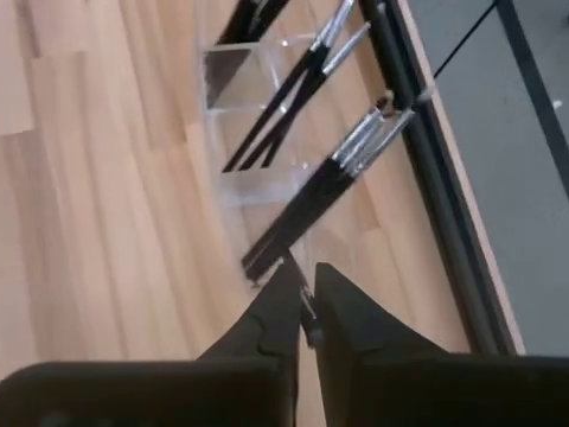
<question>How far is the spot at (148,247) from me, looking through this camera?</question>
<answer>24.9 centimetres</answer>
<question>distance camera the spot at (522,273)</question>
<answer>125.9 centimetres</answer>
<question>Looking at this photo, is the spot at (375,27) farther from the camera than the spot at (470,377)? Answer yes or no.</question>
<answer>yes</answer>
